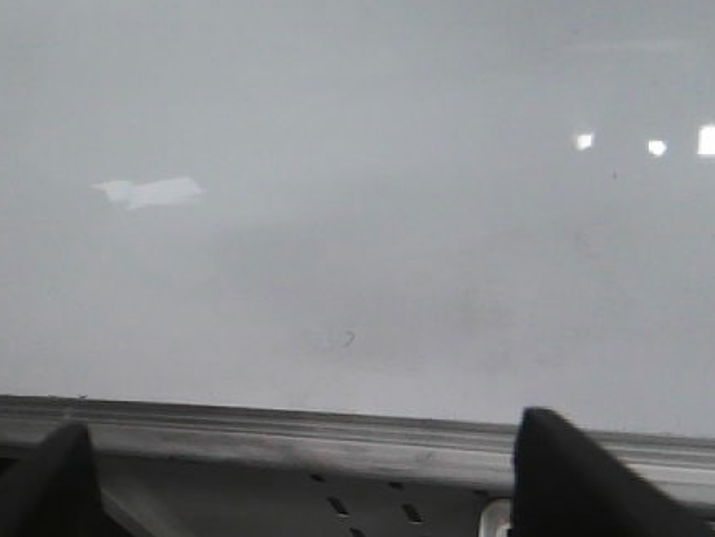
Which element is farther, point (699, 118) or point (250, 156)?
point (250, 156)

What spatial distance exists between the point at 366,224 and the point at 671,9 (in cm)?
9.5

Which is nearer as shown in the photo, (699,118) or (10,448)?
(699,118)

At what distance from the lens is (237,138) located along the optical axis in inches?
9.66

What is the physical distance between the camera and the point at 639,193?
213 mm

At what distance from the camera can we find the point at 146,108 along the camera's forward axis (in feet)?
0.832

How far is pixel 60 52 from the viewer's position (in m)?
0.259

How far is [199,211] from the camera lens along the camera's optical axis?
25.6 cm

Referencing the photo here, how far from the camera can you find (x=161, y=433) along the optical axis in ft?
0.912

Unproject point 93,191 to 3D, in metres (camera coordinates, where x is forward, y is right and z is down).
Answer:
(0.267, -0.089, -0.026)

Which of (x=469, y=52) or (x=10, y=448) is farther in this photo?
(x=10, y=448)

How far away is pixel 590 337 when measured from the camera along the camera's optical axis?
0.738 ft

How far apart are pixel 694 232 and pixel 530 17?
0.068 m

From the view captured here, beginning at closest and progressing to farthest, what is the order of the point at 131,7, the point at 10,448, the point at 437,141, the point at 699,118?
the point at 699,118 → the point at 437,141 → the point at 131,7 → the point at 10,448

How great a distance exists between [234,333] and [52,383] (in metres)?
0.079

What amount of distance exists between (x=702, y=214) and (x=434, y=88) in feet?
0.247

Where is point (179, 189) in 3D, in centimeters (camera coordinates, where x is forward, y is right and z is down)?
(25.6, -5.7, -2.5)

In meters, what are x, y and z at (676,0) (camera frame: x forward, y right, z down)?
(0.200, 0.076, -0.064)

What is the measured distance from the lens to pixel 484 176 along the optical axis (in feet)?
0.735

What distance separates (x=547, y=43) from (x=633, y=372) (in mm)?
90

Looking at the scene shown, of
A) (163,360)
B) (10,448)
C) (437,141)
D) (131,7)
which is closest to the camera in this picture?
(437,141)

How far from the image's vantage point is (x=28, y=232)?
10.98 inches

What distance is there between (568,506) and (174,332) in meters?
0.193
